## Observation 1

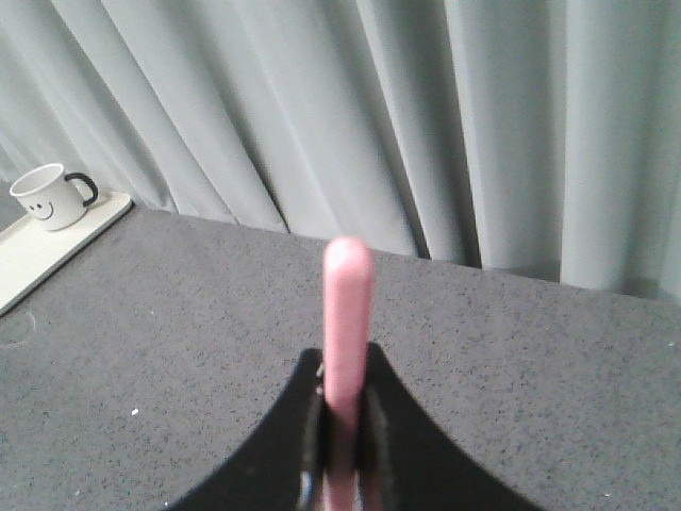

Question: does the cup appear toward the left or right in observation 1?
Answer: Left

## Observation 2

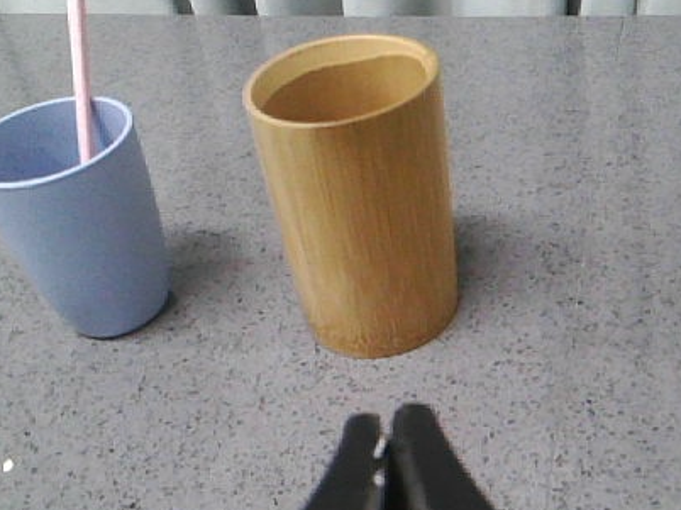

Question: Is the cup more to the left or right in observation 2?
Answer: Left

